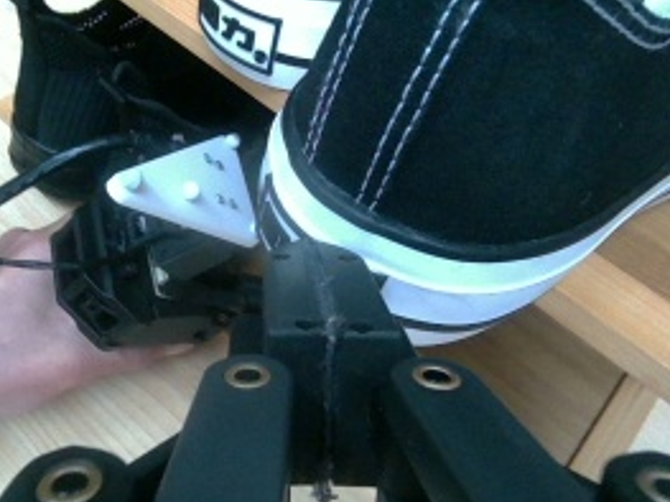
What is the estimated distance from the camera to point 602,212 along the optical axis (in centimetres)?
13.5

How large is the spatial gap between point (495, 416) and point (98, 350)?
8.43 inches

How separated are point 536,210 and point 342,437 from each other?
7.1 centimetres

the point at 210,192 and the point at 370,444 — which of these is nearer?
the point at 370,444

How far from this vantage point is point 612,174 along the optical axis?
0.420 feet

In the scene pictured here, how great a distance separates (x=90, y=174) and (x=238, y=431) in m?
0.306

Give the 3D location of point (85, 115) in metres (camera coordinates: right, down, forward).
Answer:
(-0.147, -0.080, 0.310)

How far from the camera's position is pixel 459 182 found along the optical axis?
4.92 inches

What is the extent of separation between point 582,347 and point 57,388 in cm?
31.5

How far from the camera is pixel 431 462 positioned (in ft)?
0.205

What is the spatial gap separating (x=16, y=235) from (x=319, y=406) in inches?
8.48

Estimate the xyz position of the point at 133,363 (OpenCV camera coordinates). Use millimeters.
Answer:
(-99, 55, 261)

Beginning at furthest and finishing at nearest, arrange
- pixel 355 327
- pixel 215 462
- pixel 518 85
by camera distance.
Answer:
pixel 518 85, pixel 355 327, pixel 215 462

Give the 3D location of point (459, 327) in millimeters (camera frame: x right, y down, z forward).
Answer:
(29, 18, 137)

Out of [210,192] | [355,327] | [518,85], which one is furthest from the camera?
[210,192]

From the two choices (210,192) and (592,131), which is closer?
(592,131)

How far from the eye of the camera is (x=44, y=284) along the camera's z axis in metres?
0.229

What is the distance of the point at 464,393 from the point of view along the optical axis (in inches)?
2.82

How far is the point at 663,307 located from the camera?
0.154 meters

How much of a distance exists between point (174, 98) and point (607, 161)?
0.758 feet

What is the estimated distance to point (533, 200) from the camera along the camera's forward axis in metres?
0.126

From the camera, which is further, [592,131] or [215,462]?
[592,131]

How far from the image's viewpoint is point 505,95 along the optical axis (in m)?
0.114
